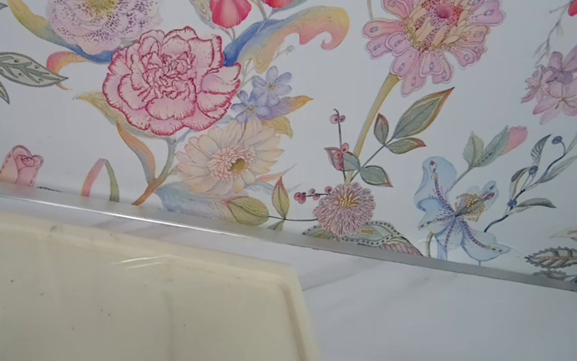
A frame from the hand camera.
Depth-wise, which is further back, the spot at pixel (228, 120) or the spot at pixel (87, 289)? Answer in a sentence.
Answer: Between the spot at pixel (228, 120) and the spot at pixel (87, 289), the object deeper in the scene is the spot at pixel (228, 120).
Estimate the distance that separates the spot at pixel (451, 123) and the spot at pixel (228, 120). Answer in a sentence.
Answer: The direct distance between the spot at pixel (451, 123) and the spot at pixel (228, 120) works out to 29.3 centimetres.
Depth estimate for the spot at pixel (451, 123), please. Answer in a sentence.
Answer: The spot at pixel (451, 123) has a depth from the camera of 62.2 centimetres.
